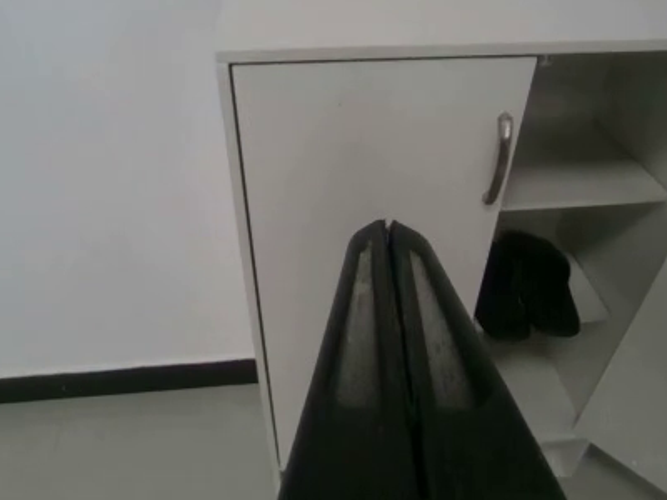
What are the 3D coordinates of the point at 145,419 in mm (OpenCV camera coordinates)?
(-367, 332, 1063)

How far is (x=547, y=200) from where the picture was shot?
2.062ft

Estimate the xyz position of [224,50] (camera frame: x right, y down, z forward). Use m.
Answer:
(-0.079, -0.144, 0.397)

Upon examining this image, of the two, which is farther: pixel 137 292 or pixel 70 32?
pixel 137 292

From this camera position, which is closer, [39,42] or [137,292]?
[39,42]

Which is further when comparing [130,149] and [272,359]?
[130,149]

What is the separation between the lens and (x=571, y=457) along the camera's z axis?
951 millimetres

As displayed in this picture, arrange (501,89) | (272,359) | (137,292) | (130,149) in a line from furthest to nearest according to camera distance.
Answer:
(137,292) > (130,149) > (272,359) > (501,89)

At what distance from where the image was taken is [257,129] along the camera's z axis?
0.438 m

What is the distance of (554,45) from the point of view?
1.411 ft

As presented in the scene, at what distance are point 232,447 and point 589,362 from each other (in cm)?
65.5

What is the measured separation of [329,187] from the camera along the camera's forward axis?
1.595 feet

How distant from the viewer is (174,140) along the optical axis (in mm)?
771

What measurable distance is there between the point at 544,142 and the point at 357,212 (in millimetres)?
379

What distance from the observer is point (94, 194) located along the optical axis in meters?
0.813

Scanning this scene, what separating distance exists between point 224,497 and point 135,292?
1.301ft

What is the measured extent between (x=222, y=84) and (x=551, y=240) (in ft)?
2.379

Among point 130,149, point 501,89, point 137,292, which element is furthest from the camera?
point 137,292

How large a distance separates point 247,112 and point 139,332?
2.303 ft

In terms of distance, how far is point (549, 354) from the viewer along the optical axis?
0.998m

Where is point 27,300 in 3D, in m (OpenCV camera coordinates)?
(-0.521, 0.087, 0.930)

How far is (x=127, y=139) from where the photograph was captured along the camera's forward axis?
762 millimetres

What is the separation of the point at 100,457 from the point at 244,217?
760 millimetres
